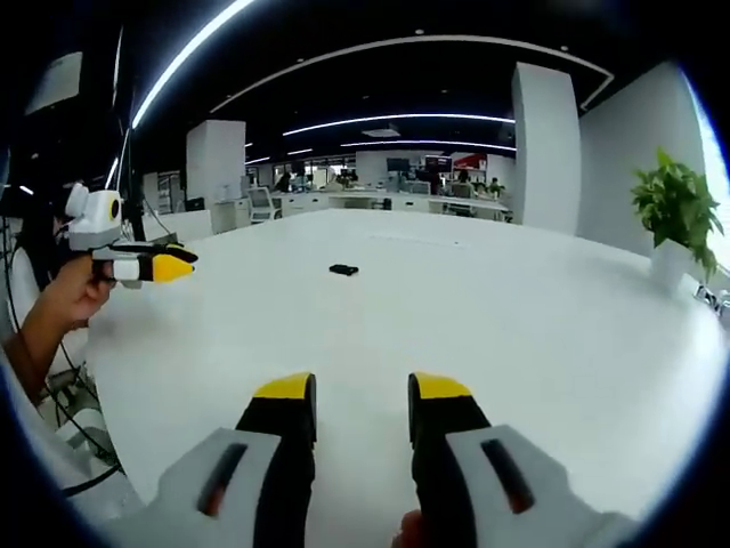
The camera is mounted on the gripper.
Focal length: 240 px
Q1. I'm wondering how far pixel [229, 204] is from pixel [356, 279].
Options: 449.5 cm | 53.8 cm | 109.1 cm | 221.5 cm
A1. 449.5 cm

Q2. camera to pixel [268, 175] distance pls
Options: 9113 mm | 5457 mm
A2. 5457 mm

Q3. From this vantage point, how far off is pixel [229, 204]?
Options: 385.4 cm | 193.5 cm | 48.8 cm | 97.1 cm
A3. 385.4 cm

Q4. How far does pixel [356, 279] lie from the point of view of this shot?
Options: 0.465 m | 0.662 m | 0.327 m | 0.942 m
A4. 0.327 m

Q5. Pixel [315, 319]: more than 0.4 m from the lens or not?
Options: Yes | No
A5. No

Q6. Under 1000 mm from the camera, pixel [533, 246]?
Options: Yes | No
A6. Yes

